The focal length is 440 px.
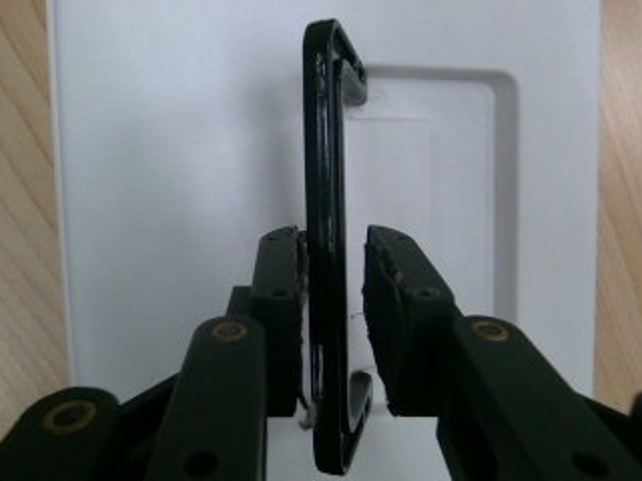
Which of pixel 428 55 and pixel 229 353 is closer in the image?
pixel 229 353

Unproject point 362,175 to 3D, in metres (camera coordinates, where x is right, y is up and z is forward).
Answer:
(0.014, 0.022, 0.150)

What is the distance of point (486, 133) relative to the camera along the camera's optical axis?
161 millimetres

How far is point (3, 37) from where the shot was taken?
0.134 m

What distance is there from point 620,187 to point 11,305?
24.1 centimetres

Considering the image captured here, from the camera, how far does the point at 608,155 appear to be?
0.622ft

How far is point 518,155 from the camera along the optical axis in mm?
158

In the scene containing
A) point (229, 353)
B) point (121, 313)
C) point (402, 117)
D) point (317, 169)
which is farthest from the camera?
point (402, 117)

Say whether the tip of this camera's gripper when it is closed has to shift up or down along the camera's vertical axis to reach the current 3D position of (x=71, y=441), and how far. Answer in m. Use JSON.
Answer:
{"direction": "down", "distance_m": 0.018}

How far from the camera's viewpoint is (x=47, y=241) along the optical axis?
0.141m

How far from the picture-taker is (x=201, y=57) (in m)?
0.131

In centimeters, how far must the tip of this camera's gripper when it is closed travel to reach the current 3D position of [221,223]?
3.9

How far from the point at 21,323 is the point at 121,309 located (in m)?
0.042

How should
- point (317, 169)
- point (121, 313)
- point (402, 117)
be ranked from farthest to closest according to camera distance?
point (402, 117)
point (121, 313)
point (317, 169)

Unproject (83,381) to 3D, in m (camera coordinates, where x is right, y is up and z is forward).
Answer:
(-0.072, -0.043, 0.128)

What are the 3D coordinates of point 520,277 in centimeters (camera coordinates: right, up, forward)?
(7.3, -1.4, 16.3)

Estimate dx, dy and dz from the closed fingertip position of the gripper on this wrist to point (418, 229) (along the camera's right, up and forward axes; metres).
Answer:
(0.031, 0.010, 0.044)

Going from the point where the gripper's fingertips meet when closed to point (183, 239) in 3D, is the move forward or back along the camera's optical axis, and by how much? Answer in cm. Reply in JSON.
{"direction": "forward", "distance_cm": 2.3}

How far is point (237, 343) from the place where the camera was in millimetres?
68

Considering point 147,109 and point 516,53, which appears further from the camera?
point 516,53

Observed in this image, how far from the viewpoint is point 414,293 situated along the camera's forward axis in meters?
0.077

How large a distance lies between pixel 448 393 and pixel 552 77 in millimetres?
134

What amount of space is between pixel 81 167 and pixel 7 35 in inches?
2.10

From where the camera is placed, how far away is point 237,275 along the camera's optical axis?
0.433ft

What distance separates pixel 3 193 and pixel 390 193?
12.9 centimetres

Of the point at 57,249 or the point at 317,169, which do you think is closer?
the point at 317,169

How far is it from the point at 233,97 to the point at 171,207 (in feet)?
0.130
